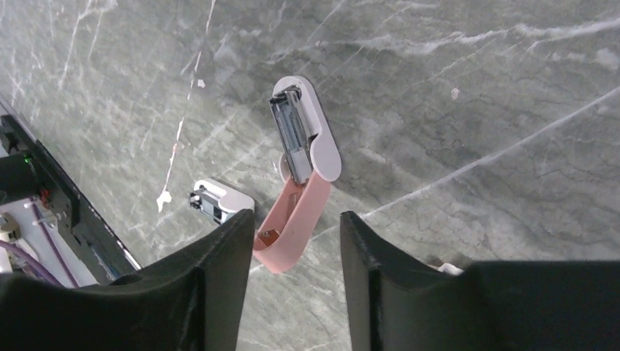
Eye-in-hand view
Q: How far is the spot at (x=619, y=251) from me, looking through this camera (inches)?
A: The z-distance from the camera to the spot at (x=619, y=251) is 5.5 inches.
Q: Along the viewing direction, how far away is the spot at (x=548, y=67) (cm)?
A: From where the picture was taken, the spot at (x=548, y=67) is about 13.7 centimeters away.
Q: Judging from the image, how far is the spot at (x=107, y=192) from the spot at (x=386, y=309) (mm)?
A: The distance separating the spot at (x=107, y=192) and the spot at (x=386, y=309) is roughly 413 millimeters.
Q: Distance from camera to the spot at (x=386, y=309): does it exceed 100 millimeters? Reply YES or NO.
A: NO.
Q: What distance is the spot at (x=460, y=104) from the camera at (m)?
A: From where the picture was taken, the spot at (x=460, y=104) is about 0.159 meters away.
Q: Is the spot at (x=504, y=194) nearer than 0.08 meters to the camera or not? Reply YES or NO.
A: NO.
